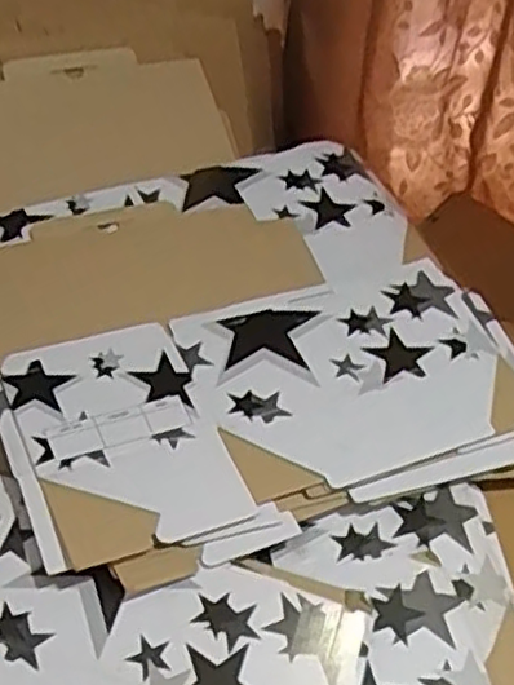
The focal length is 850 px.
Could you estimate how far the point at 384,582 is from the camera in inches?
25.22

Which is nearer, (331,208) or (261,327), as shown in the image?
(261,327)

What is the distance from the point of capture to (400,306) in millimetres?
803

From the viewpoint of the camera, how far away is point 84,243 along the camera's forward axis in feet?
2.67

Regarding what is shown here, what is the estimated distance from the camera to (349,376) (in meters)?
0.74

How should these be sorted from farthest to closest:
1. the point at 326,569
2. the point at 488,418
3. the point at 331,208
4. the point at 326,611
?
1. the point at 331,208
2. the point at 488,418
3. the point at 326,569
4. the point at 326,611

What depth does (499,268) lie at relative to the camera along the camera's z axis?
0.94 metres

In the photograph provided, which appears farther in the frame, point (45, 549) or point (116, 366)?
point (116, 366)

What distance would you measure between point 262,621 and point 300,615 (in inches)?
1.08

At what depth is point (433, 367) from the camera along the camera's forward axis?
760 millimetres

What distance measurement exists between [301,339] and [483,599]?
0.27 metres

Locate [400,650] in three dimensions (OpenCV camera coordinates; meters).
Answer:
(0.107, 0.228, 0.606)

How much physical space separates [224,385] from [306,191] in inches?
11.91

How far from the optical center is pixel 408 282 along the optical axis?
0.82 m

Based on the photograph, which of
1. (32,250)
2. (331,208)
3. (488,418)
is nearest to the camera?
(488,418)

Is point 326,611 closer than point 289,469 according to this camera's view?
Yes

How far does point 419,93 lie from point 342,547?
1.754 feet

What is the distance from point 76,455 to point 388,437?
0.820ft

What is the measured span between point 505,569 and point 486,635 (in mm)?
67

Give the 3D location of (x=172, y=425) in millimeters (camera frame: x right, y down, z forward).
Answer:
(-67, 67, 674)

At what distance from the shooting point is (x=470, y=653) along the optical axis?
0.61 m

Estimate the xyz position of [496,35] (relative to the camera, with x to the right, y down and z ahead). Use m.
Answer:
(0.249, -0.314, 0.932)

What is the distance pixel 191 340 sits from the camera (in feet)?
2.41
